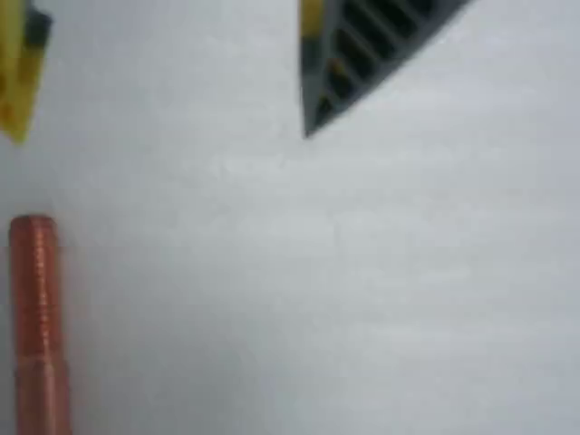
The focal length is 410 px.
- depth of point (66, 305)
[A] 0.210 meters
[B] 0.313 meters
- A
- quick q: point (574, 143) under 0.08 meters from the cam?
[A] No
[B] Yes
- A
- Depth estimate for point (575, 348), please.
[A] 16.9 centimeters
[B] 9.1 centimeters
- A
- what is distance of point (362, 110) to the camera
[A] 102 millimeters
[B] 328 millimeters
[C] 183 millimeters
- C
